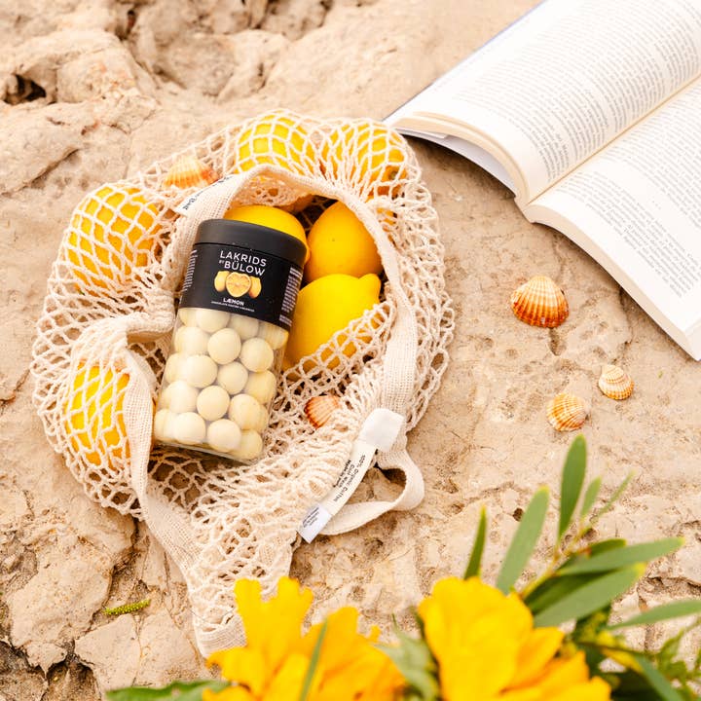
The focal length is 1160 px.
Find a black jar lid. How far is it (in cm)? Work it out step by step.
Location: (252, 239)
Endpoints: (198, 227), (306, 251)
Size in the image = sqrt((306 - 198)**2 + (251 - 227)**2) = 111 px
Physical size ~ 7.0 cm
Depth = focal length * physical size / size in the image = 1160 * 7.0 / 111 = 73.2 cm
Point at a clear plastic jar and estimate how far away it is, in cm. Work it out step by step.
Location: (230, 338)
Endpoints: (204, 451), (255, 225)
Size in the image = sqrt((255 - 204)**2 + (451 - 225)**2) = 232 px
Physical size ~ 14.7 cm
Depth = focal length * physical size / size in the image = 1160 * 14.7 / 232 = 73.5 cm
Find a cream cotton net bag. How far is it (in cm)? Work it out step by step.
Location: (136, 340)
Endpoints: (199, 644), (323, 122)
Size in the image = sqrt((323 - 199)**2 + (644 - 122)**2) = 537 px
Physical size ~ 35.8 cm
Depth = focal length * physical size / size in the image = 1160 * 35.8 / 537 = 77.3 cm
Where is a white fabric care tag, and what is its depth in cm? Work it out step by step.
Location: (353, 468)
Endpoints: (305, 539), (393, 412)
Size in the image = sqrt((393 - 305)**2 + (539 - 412)**2) = 155 px
Physical size ~ 10.1 cm
Depth = focal length * physical size / size in the image = 1160 * 10.1 / 155 = 75.6 cm
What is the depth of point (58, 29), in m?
0.950
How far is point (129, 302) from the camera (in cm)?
81.3
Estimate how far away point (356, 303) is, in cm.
78.0
